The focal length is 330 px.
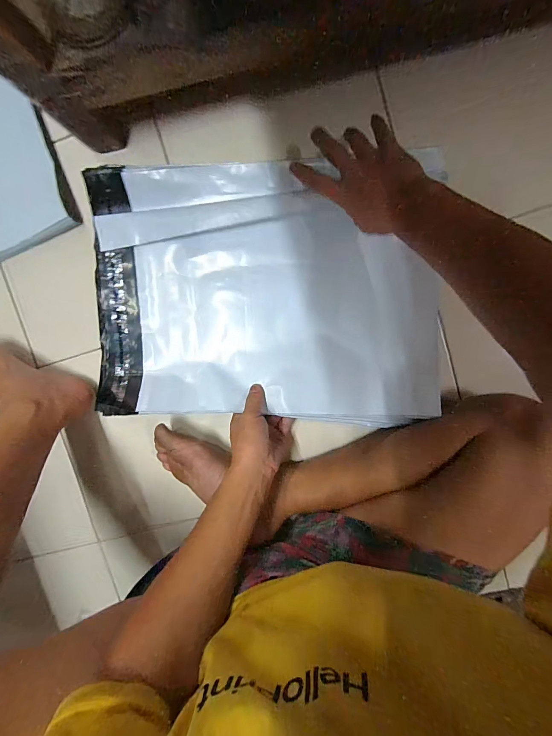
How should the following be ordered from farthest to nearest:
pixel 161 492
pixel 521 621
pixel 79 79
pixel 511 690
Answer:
pixel 161 492, pixel 79 79, pixel 521 621, pixel 511 690

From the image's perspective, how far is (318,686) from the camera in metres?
0.209

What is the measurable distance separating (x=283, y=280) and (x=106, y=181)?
0.274 m

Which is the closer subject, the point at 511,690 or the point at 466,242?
the point at 511,690

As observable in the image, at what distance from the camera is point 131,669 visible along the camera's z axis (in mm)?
273

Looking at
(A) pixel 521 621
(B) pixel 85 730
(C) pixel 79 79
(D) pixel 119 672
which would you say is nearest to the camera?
(A) pixel 521 621

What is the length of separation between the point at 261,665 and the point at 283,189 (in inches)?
18.98

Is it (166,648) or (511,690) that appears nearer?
(511,690)

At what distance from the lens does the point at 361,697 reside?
0.660 ft

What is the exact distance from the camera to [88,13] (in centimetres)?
30.2

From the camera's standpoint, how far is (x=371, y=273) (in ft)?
1.436

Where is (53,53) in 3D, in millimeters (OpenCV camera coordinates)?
(-218, -308, 321)

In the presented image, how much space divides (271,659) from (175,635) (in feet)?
0.353

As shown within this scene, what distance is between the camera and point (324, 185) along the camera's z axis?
15.94 inches

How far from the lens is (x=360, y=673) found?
0.710ft

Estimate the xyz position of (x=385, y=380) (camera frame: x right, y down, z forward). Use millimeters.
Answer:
(148, 16, 445)

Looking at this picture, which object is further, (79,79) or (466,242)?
(79,79)

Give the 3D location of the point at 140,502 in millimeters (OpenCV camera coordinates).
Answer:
(-219, 218, 533)

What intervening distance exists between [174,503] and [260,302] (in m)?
0.363

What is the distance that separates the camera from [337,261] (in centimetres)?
44.2

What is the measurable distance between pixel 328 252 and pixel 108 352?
34.3 cm

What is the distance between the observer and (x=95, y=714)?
244 millimetres

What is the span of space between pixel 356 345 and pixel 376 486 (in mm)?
187
